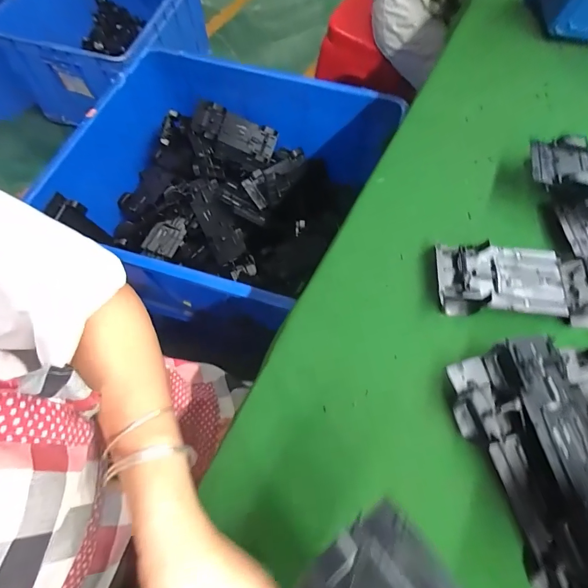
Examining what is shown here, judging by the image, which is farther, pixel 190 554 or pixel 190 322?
pixel 190 322

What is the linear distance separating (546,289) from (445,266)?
10.3 cm

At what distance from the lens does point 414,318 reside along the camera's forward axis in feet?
1.178

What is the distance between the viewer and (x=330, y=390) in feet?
1.088

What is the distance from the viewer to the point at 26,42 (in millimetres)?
1167

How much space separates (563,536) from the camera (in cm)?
26.9

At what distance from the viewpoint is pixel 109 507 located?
33.4 cm

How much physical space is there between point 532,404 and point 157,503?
0.286 meters

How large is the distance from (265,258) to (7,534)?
653mm

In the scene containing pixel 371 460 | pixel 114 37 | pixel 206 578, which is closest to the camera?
pixel 206 578

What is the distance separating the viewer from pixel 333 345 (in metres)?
0.348

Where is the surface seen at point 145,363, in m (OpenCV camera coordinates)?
(-0.118, 0.055, 0.302)

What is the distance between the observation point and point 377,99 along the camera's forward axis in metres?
0.721

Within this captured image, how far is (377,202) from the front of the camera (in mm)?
392

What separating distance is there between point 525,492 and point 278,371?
21.7 centimetres

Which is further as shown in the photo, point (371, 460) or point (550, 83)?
point (550, 83)

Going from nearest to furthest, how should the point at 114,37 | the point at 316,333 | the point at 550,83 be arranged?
the point at 316,333
the point at 550,83
the point at 114,37

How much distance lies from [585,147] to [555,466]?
34.4 cm

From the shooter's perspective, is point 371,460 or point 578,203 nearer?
point 371,460

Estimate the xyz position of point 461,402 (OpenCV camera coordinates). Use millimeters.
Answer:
(144, 92, 314)

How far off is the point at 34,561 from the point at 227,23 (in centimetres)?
203.7

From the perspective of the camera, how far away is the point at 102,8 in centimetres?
164.2

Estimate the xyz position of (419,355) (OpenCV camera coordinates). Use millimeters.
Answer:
(118, 57, 341)
